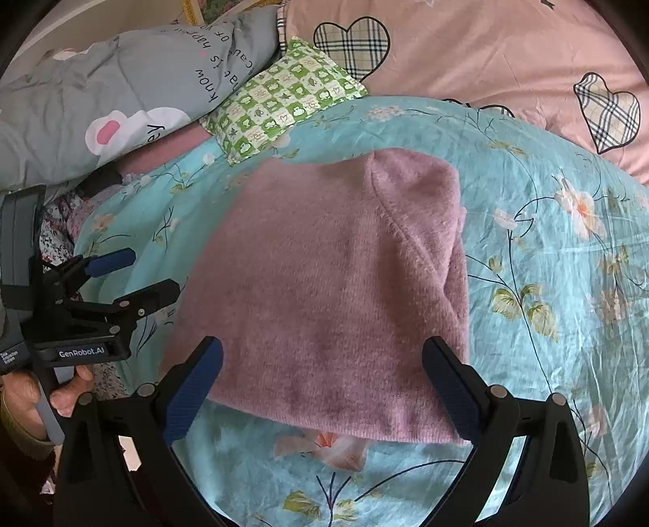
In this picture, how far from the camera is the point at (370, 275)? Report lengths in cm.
Roughly 16.0cm.
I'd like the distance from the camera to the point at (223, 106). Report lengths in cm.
Estimated at 48.4cm.
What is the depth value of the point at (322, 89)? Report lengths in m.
Roughly 0.476m.
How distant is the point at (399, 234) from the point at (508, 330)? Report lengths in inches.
Around 5.2in, point to point.
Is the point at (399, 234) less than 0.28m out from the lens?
Yes
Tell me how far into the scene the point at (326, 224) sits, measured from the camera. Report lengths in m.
Maybe 0.194m.
